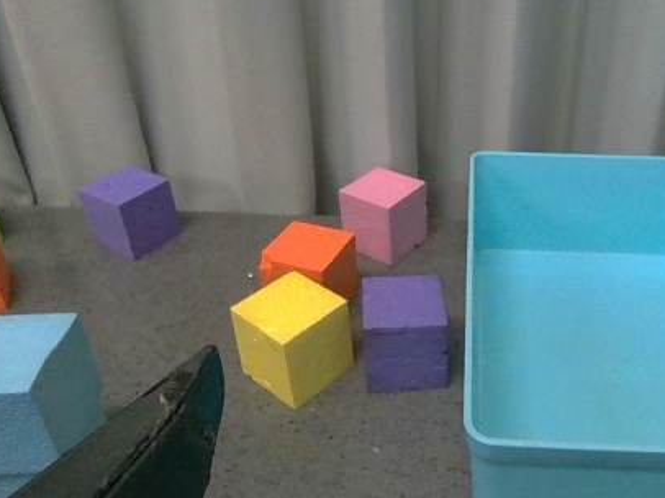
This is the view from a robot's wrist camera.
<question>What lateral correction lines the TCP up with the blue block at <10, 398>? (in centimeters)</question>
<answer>left by 21.8 centimetres</answer>
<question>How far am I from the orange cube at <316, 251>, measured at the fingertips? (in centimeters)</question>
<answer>43.4 centimetres</answer>
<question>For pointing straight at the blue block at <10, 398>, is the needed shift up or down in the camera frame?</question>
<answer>down</answer>
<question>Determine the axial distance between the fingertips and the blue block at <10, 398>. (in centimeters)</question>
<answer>16.0 centimetres</answer>
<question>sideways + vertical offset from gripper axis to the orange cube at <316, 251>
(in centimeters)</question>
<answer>left by 9.6 centimetres, down by 21.6 centimetres</answer>
